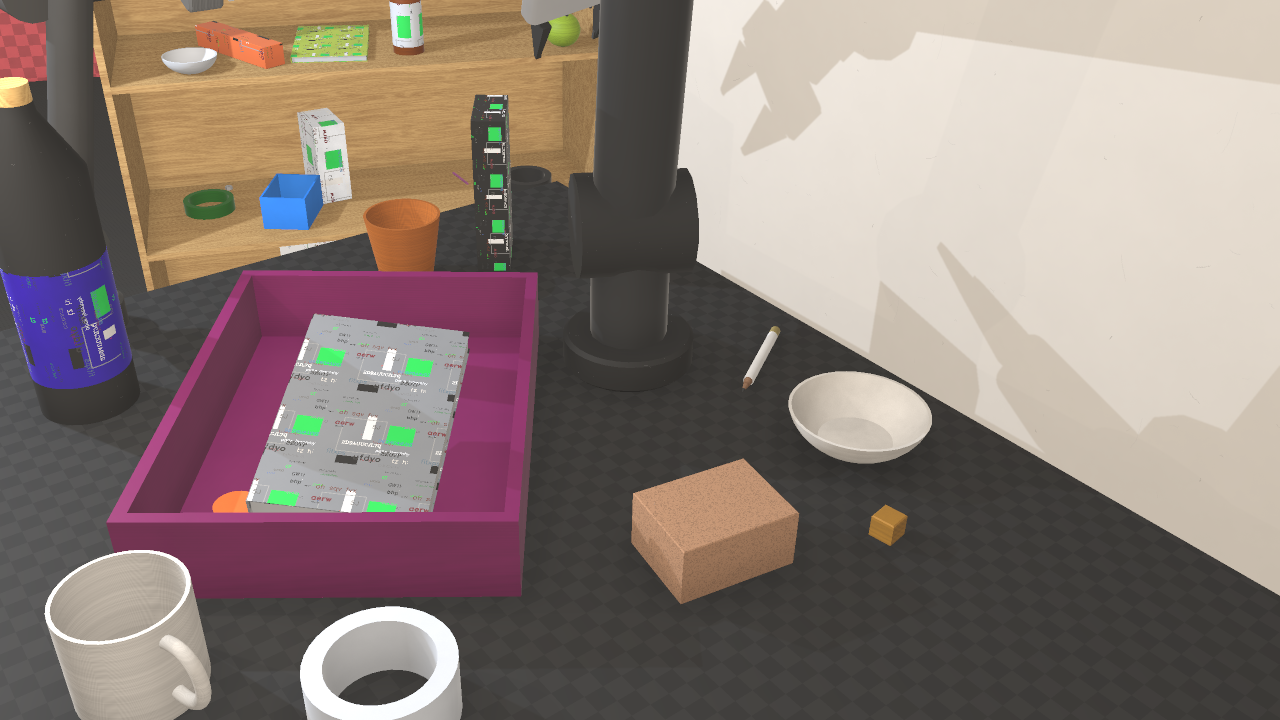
[request] Taking depth into account, what's the distance between the pen at [760, 357] and the mug at [137, 660]?
[A] 1244 millimetres
[B] 661 millimetres
[reply] B
[request] How distant is the box at [713, 529] from the spot at pixel [578, 516]?
[A] 142 millimetres
[B] 251 millimetres
[C] 782 millimetres
[D] 443 millimetres
[reply] A
[request] From where this photo was taken, how far away is the box at [713, 529]?
[A] 1740 millimetres
[B] 894 millimetres
[C] 460 millimetres
[reply] B
